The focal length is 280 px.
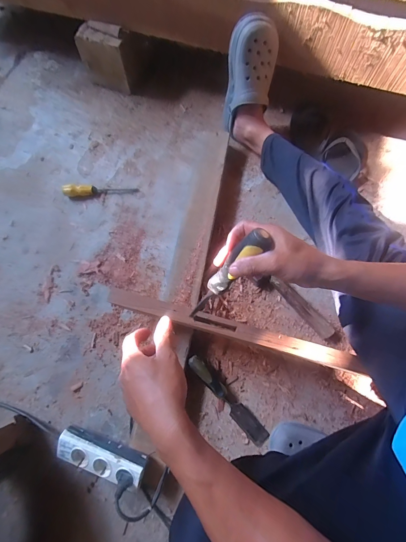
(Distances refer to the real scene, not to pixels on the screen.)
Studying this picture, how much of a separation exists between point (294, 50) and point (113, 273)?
704mm

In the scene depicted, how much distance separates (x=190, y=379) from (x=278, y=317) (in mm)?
257

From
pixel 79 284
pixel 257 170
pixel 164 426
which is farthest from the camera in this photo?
pixel 257 170

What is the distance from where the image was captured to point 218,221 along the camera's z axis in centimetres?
74.0

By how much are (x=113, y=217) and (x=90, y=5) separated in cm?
56.3

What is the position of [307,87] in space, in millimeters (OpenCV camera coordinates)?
(282, -495, 754)

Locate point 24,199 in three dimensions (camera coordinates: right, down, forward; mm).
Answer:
(-508, -203, 791)

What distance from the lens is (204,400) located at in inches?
25.22

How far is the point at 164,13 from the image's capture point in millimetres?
707

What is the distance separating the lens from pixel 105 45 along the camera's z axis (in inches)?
29.68

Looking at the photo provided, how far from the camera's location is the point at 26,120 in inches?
34.44

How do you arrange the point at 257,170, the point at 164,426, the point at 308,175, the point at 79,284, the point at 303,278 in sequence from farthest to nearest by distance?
1. the point at 257,170
2. the point at 79,284
3. the point at 308,175
4. the point at 303,278
5. the point at 164,426

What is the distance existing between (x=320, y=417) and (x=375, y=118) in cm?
78.2

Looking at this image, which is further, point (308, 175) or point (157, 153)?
point (157, 153)

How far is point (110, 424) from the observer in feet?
2.068

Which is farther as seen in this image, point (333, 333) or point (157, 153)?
point (157, 153)

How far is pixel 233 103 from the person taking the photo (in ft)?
2.319

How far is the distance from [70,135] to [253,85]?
56.1 centimetres

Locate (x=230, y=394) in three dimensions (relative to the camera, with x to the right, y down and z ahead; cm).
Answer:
(6.3, 28.0, 63.2)

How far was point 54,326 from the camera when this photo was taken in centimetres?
69.2

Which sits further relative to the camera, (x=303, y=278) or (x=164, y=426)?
(x=303, y=278)

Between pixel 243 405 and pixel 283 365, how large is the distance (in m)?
0.131

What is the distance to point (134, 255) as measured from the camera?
2.403 ft
